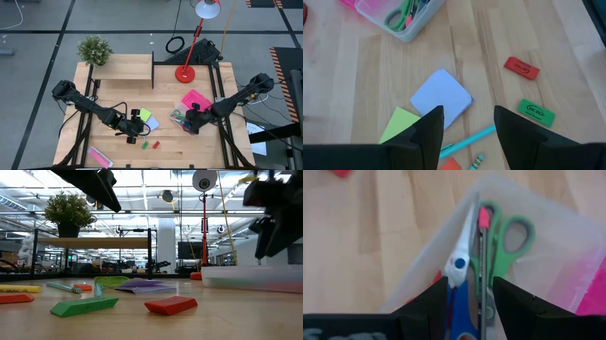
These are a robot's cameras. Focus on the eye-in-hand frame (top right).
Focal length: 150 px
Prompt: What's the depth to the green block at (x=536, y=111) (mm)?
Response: approx. 211 millimeters

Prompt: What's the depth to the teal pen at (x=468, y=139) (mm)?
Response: approx. 215 millimeters

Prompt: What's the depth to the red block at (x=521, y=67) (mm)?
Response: approx. 234 millimeters

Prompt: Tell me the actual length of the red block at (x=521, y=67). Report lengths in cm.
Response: approx. 5.0 centimeters

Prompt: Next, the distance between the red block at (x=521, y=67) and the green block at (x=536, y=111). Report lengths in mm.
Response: approx. 69 millimeters

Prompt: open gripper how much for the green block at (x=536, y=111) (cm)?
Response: approx. 2.1 centimeters

